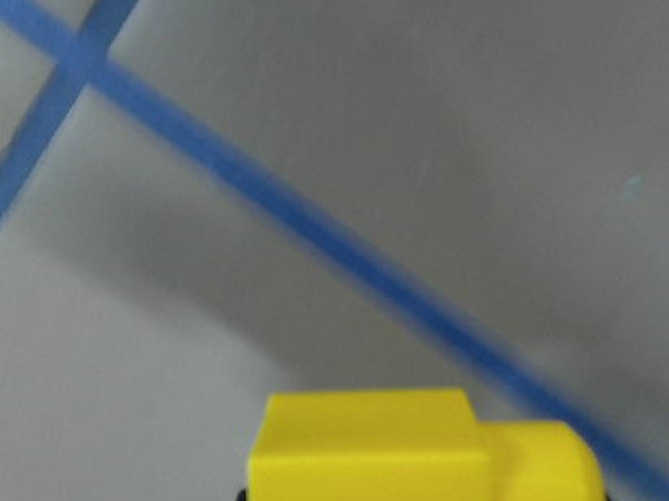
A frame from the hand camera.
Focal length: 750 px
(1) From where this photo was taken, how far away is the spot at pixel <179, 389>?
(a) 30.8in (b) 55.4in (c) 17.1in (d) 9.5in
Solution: (d) 9.5in
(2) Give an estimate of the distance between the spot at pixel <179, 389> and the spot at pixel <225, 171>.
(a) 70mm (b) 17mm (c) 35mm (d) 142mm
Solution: (a) 70mm
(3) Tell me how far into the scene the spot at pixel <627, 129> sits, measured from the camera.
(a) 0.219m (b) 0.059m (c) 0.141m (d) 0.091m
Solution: (a) 0.219m
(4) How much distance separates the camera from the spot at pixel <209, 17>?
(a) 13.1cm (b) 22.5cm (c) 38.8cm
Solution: (b) 22.5cm
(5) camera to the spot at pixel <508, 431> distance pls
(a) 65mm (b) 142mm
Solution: (b) 142mm
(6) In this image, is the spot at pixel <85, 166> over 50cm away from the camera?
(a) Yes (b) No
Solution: (b) No
